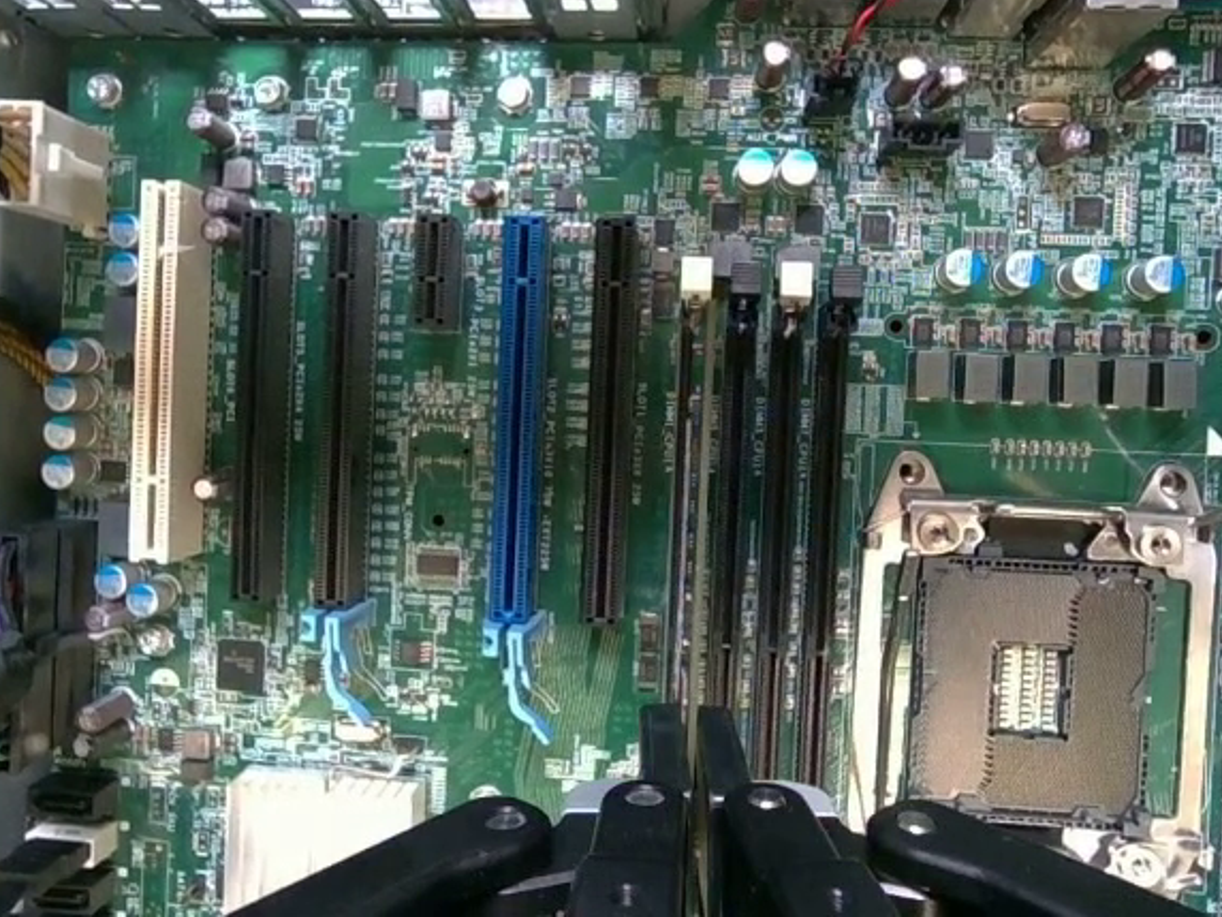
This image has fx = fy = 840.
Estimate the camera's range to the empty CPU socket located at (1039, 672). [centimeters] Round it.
19 cm
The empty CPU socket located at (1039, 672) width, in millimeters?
50 mm
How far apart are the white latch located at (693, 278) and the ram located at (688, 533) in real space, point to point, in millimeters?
58 mm
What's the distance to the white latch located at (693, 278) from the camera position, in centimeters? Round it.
17 cm
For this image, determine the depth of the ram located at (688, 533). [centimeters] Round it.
19 cm
